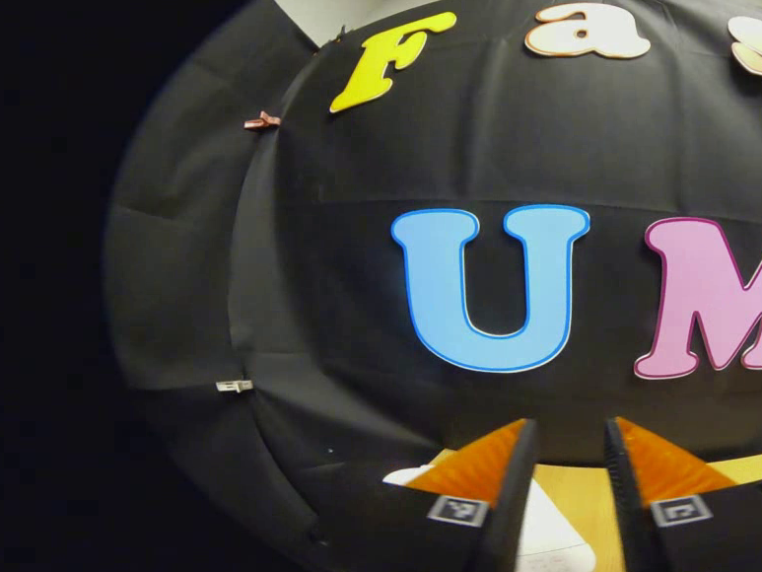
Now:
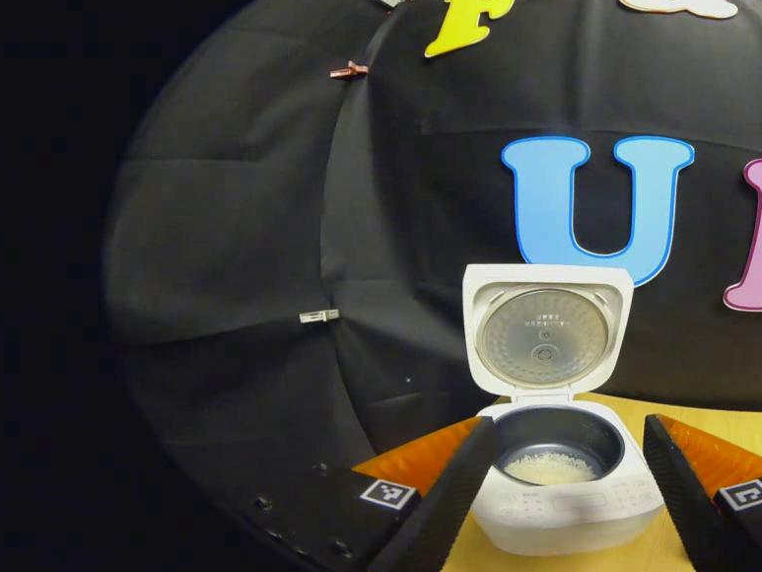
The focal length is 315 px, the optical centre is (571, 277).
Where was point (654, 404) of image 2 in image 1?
[582, 469]
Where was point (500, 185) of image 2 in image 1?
[392, 262]
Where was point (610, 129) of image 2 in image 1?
[500, 199]
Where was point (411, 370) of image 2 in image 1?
[331, 441]
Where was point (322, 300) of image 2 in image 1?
[235, 370]
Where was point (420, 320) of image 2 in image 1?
[331, 394]
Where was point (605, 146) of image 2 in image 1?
[495, 218]
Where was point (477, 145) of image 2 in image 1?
[369, 216]
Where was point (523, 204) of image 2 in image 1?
[415, 284]
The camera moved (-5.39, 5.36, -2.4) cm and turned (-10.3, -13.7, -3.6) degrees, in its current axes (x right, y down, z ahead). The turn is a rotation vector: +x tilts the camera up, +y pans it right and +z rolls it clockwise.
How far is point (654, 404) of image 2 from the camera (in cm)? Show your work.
In image 1: (582, 469)
Lens distortion: too large to triangulate
Estimated depth ~ 71.0 cm
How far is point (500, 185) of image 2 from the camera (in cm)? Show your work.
In image 1: (392, 262)
Lens distortion: too large to triangulate
Estimated depth ~ 56.4 cm
